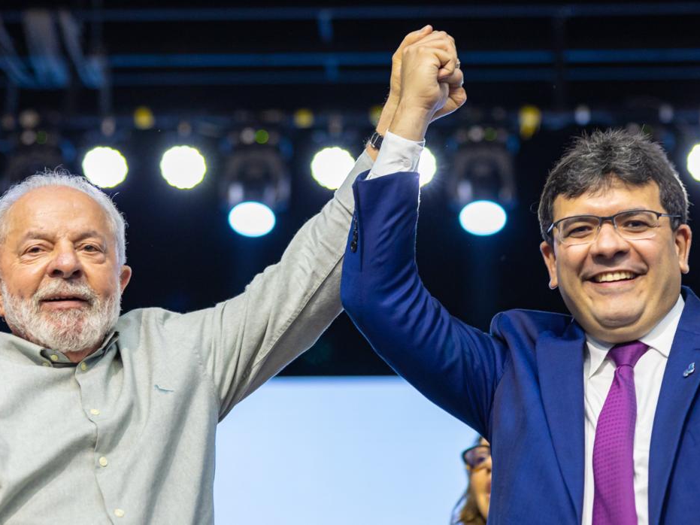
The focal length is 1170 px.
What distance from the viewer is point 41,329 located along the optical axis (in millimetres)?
2445

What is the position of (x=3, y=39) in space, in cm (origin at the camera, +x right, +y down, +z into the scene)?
(-146, -94, 491)

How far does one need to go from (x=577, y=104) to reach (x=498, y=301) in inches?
40.5

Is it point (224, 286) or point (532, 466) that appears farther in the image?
point (224, 286)

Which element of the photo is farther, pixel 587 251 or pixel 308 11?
pixel 308 11

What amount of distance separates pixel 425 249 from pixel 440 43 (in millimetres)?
3304

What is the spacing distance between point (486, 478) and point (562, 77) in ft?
6.52

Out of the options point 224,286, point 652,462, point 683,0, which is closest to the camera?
point 652,462

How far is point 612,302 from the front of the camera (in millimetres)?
2269

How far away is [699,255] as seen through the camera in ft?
18.1

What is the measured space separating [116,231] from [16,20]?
9.02 ft

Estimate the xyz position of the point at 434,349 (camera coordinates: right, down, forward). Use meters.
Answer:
(0.17, 0.17, 2.28)

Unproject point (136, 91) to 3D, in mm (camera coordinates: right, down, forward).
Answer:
(-1014, -812, 5552)

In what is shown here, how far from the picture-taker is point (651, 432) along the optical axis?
2156 mm

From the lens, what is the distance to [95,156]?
4970mm

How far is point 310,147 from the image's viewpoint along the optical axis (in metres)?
5.09

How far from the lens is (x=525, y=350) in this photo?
2.39m

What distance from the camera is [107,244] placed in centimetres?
257

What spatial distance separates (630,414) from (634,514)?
0.20 meters

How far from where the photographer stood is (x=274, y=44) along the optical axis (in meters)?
5.01

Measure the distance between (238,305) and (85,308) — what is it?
12.9 inches

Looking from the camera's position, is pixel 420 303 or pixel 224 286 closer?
pixel 420 303

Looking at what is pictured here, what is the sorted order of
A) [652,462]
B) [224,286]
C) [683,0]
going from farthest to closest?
[224,286], [683,0], [652,462]
